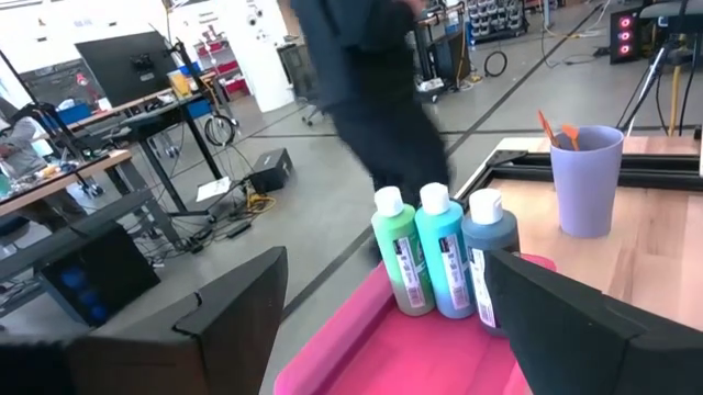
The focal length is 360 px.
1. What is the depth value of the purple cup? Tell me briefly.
Roughly 416 mm from the viewpoint.
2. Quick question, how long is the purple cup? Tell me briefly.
Around 143 mm, longest side.
